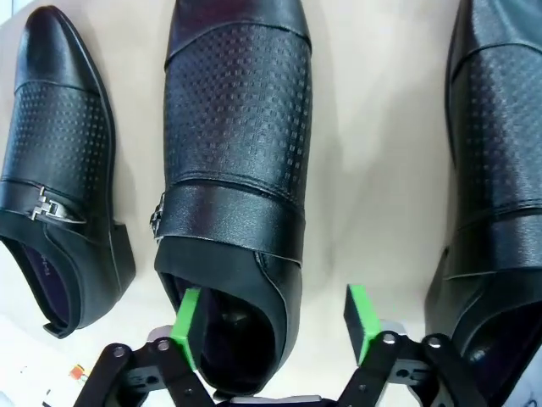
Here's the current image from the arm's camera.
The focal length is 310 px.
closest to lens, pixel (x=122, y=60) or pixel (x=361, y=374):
pixel (x=361, y=374)
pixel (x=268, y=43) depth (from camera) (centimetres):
13.1
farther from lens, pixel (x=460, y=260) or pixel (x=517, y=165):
pixel (x=460, y=260)
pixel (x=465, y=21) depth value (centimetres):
11.0
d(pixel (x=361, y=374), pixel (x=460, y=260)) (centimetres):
8.3
